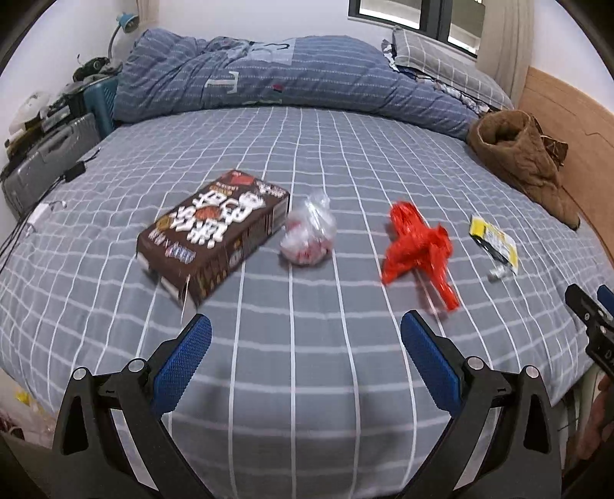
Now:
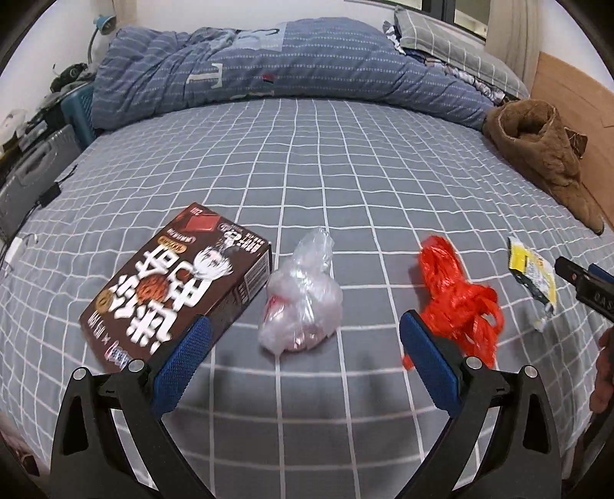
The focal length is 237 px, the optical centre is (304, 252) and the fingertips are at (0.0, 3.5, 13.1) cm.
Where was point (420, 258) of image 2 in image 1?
[391, 213]
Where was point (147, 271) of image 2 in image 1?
[202, 204]
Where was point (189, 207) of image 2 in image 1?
[230, 172]
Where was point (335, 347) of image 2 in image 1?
[331, 266]
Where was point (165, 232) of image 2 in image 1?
[214, 183]
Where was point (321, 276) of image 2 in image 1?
[324, 210]
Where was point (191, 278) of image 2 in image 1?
[237, 207]
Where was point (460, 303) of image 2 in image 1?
[419, 239]
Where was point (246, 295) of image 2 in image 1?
[270, 227]
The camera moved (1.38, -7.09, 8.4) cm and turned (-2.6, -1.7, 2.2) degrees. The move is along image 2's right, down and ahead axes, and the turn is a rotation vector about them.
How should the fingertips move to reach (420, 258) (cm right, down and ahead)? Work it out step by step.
In image 1: (391, 213)
Lens distortion: too large to triangulate
Estimated depth ≈ 19.0 cm
Right of the camera ≈ 10.2 cm
Down from the camera ≈ 0.6 cm
Offset = (right, down, depth) - fingertips = (10.2, 0.6, 19.0) - (0.0, 3.5, 13.1) = (10.2, -2.9, 5.9) cm
If I closed now, would that point be between the fingertips? no
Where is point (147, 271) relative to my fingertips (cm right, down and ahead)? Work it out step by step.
In image 1: (202, 204)
Lens distortion: too large to triangulate
Estimated depth ≈ 14.6 cm
Right of the camera ≈ -11.6 cm
Down from the camera ≈ 1.4 cm
Offset = (right, down, depth) - fingertips = (-11.6, 1.4, 14.6) - (0.0, 3.5, 13.1) = (-11.6, -2.1, 1.5) cm
If I closed now, would that point be between the fingertips? no
